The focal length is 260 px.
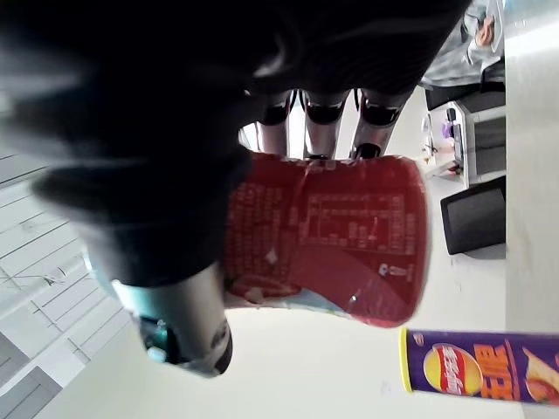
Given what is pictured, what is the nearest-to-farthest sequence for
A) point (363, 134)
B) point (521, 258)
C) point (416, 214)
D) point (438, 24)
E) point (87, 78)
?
point (87, 78) < point (438, 24) < point (416, 214) < point (363, 134) < point (521, 258)

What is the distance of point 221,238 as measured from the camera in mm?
71

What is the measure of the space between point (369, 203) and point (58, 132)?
83mm

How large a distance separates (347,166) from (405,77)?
3.2 cm

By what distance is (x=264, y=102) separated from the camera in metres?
0.064

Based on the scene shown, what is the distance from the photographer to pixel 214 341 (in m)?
0.084

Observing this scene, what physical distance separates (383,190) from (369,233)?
0.016 metres

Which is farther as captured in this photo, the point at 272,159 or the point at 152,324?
the point at 272,159

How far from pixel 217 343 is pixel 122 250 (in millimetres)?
44

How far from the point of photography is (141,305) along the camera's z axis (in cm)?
7.1

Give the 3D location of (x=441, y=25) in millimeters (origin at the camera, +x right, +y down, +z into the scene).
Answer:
(41, -47, 63)

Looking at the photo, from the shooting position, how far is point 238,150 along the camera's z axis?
6.2 cm

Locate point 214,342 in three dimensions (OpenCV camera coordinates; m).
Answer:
(-0.018, 0.040, 0.085)

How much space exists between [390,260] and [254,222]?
47 mm

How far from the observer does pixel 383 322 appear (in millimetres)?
89

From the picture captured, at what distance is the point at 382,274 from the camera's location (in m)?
0.086

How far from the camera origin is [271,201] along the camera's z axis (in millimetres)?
93

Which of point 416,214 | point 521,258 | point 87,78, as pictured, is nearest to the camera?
point 87,78

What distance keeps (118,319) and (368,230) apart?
272.7cm

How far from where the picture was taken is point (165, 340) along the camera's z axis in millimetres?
78

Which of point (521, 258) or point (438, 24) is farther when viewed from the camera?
point (521, 258)

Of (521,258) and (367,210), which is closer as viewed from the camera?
(367,210)

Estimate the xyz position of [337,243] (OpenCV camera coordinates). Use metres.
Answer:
(0.022, 0.008, 0.089)
